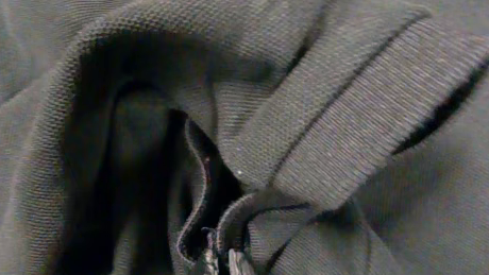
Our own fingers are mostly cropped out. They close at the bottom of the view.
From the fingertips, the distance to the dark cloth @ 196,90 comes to 2 in.
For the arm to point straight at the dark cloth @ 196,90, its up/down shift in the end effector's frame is 2 in up.
